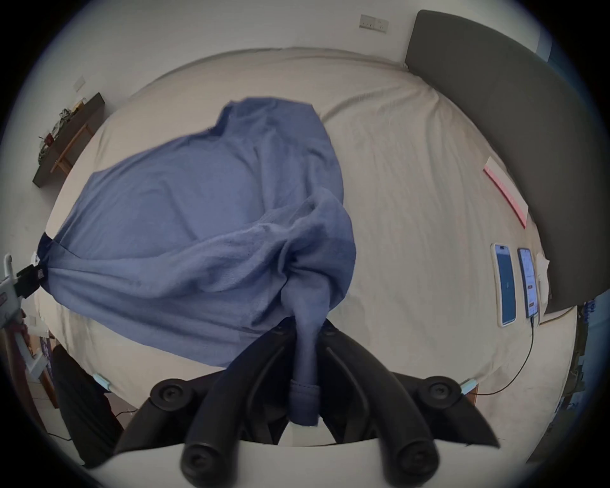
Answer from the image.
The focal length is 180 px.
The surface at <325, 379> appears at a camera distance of 7.3cm.
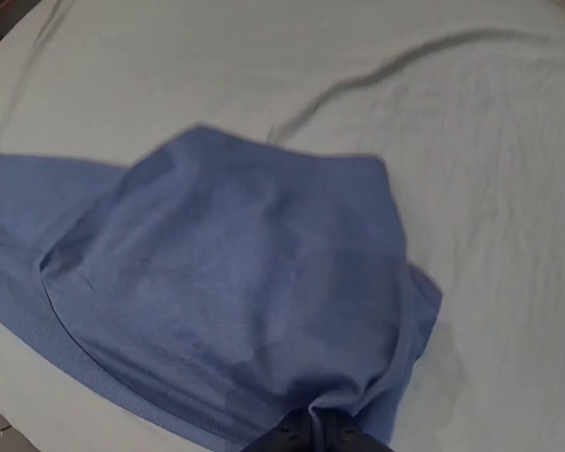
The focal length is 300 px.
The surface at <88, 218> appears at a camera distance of 20.5cm.
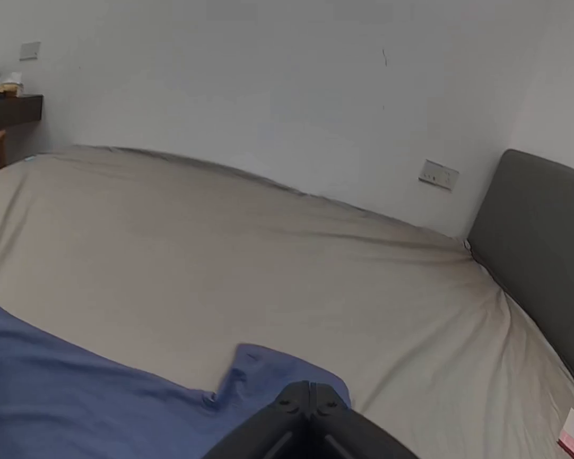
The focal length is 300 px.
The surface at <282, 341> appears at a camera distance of 47.0cm.
